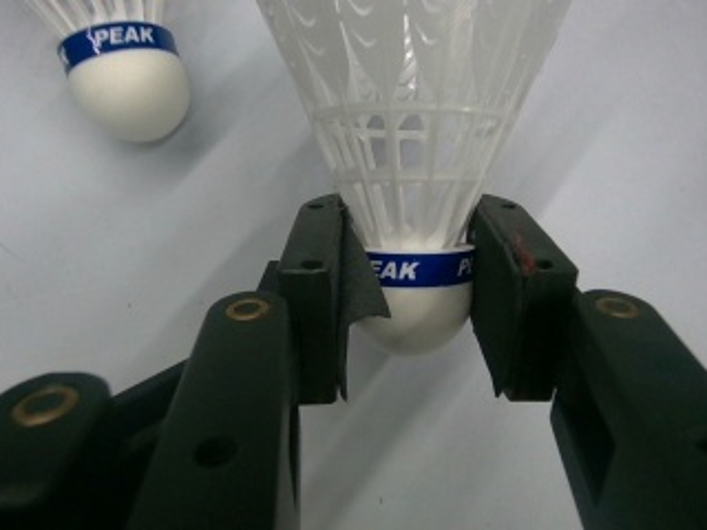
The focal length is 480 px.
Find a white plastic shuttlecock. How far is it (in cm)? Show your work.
Pixel: (127, 73)
Endpoints: (69, 81), (167, 30)
Apparent size = sqrt((167 - 69)**2 + (81 - 30)**2) = 110 px
True size ~ 2.4 cm
Distance from the camera = focal length * true size / apparent size = 480 * 2.4 / 110 = 10.5 cm
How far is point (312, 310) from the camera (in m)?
0.073
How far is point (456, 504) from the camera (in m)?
0.119
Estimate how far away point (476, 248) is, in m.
0.085
